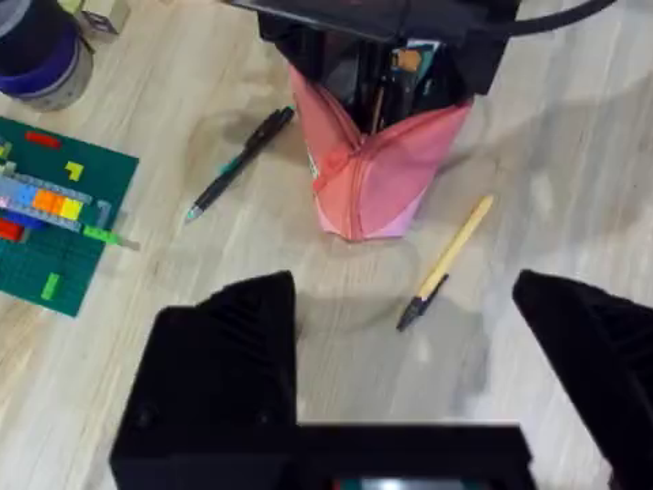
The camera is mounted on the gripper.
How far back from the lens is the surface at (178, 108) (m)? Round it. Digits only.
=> 0.48
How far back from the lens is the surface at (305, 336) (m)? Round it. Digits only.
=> 0.43
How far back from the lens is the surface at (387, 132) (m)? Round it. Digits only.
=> 0.38
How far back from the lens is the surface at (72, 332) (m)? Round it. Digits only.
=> 0.44
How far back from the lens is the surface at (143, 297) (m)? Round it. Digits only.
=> 0.44
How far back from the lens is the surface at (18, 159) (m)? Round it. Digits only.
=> 0.47
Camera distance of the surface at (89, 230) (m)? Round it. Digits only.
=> 0.40
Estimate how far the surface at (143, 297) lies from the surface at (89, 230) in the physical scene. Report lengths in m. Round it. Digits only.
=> 0.08
